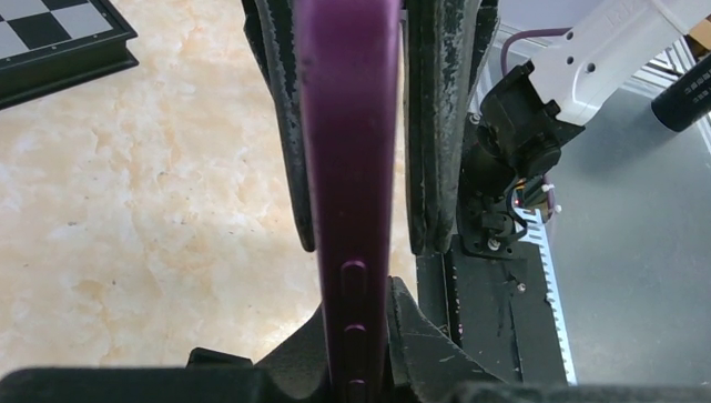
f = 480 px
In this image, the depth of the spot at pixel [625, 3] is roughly 37.0 centimetres.
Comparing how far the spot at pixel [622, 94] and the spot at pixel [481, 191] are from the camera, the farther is the spot at pixel [622, 94].
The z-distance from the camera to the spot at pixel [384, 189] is 5.8 centimetres.
